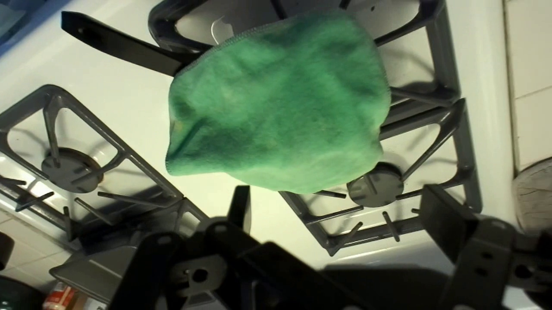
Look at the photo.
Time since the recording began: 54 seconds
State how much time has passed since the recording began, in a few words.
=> 54 seconds
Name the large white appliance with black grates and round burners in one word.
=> Stove
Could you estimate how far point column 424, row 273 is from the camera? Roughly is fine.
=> 92 mm
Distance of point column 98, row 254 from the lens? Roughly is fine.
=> 501 mm
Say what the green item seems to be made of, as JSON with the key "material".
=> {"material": "fabric"}
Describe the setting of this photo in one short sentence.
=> It shows the top of a white gas stove with black grates.
